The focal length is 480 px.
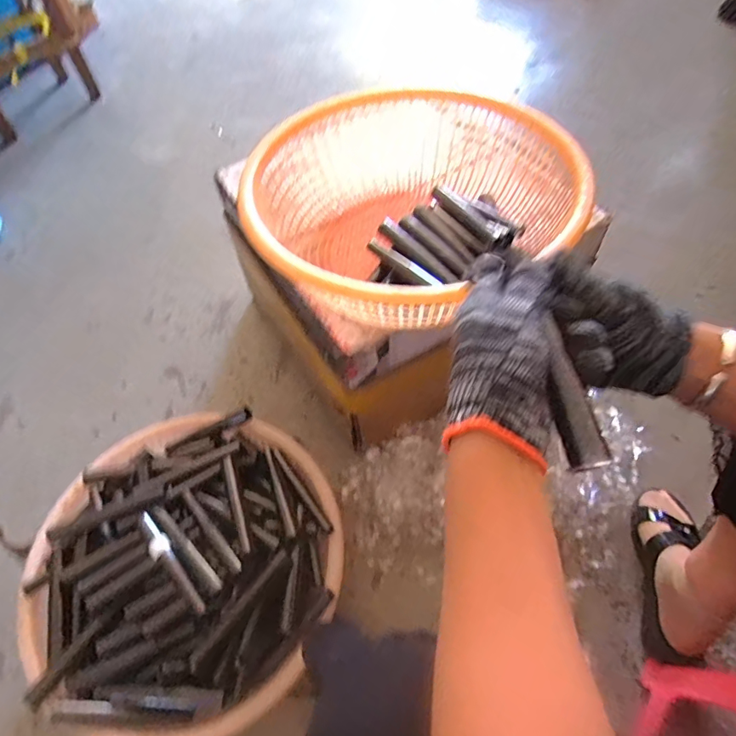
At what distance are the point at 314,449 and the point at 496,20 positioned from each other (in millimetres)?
1759

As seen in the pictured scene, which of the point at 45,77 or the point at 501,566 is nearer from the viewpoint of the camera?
the point at 501,566

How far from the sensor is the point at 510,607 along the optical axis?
0.718ft

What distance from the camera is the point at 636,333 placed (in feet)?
1.023

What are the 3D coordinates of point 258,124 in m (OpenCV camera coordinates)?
(-0.308, -0.682, 1.361)

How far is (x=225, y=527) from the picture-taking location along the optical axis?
0.632 metres

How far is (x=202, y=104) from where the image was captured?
56.79 inches

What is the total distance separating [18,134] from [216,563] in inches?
58.65

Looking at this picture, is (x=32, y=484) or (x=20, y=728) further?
(x=32, y=484)

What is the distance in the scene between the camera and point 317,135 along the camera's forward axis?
704 millimetres

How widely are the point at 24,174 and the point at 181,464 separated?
1167 millimetres

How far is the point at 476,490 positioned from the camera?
0.240 m

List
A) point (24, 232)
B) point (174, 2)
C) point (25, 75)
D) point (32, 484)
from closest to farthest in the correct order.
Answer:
1. point (32, 484)
2. point (24, 232)
3. point (25, 75)
4. point (174, 2)

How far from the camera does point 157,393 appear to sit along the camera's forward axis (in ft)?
2.949

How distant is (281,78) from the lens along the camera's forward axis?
151.8cm

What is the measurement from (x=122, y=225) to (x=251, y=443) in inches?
30.88

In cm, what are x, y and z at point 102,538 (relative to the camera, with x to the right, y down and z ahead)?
(-34.3, 22.0, 62.4)

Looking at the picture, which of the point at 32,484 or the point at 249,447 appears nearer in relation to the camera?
the point at 249,447

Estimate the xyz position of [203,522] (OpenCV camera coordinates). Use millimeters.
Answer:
(-211, 199, 621)

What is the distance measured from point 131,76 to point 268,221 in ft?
4.180

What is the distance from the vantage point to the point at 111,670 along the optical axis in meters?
0.551

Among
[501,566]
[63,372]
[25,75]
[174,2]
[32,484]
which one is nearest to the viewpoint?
[501,566]

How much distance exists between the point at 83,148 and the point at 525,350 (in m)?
1.578
